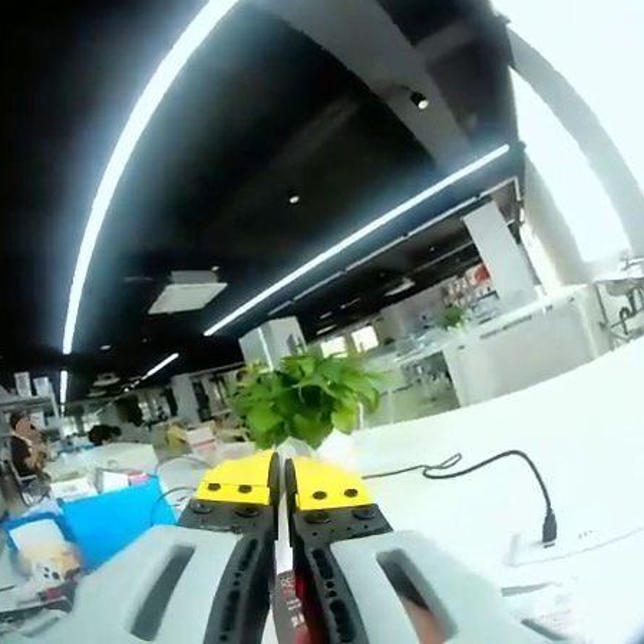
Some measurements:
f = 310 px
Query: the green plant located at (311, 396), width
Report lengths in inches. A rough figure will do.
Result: Around 8 inches across.
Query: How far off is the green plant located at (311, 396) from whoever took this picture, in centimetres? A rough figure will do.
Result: Maybe 63 centimetres.
